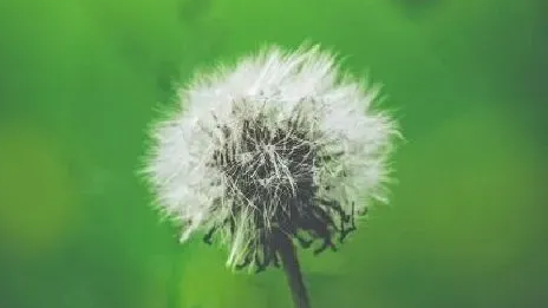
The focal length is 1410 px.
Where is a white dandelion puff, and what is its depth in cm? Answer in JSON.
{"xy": [273, 155], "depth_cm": 21.0}
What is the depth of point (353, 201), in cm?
21.6
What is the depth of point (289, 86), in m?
0.217
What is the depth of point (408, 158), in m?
0.256
